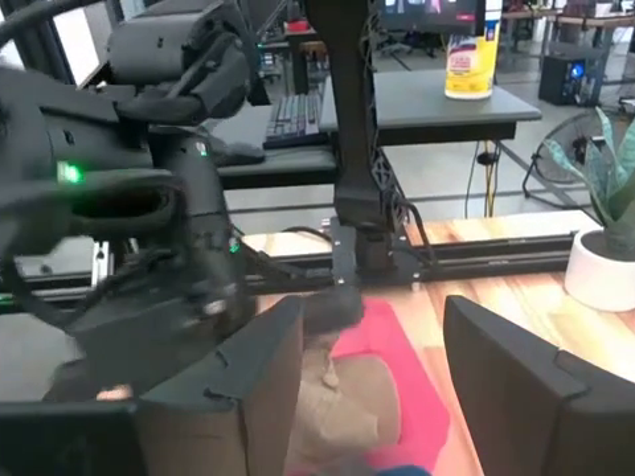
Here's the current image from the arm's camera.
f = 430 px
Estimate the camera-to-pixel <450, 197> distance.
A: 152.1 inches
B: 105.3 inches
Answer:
B
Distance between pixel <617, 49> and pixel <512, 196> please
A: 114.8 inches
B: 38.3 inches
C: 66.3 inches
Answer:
A
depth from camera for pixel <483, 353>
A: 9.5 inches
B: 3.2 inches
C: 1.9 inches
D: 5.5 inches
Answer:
B
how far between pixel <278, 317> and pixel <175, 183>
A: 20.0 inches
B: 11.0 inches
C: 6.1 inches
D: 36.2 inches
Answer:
C
